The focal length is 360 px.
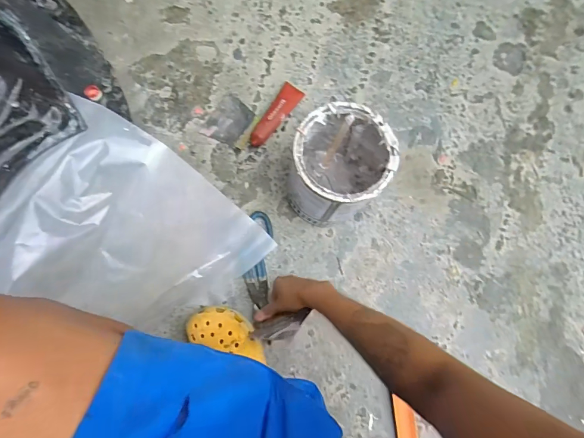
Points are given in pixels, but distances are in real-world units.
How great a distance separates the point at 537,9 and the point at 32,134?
3.481 feet

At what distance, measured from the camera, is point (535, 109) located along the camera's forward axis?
0.799 meters

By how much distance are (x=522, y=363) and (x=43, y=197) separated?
87.9 centimetres

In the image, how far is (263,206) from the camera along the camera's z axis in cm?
73.5

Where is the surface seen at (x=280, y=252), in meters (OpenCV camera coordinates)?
(-0.022, 0.068, 0.721)

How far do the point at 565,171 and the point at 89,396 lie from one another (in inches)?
36.93

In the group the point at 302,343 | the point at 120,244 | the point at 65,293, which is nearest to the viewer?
the point at 65,293

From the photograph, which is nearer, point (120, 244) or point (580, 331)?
point (120, 244)

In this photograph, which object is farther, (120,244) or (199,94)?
(199,94)

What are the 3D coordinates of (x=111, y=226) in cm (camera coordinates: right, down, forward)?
(-25.9, 1.1, 51.4)

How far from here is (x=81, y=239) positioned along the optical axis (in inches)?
19.24

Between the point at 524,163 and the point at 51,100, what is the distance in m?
0.876

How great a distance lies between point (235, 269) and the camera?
71.6 centimetres

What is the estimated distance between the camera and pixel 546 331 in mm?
725

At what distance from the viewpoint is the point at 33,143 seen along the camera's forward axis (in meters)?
0.470

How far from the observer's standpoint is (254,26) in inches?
31.58

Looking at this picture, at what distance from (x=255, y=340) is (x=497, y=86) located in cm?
75.9

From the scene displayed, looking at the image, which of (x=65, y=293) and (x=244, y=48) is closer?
(x=65, y=293)

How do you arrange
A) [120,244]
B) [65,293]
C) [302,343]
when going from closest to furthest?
1. [65,293]
2. [120,244]
3. [302,343]

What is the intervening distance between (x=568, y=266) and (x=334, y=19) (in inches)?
29.05

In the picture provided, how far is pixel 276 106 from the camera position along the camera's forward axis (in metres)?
0.745

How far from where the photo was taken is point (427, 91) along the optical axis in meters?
0.794

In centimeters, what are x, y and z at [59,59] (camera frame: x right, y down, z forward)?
(-31.8, -21.9, 48.8)
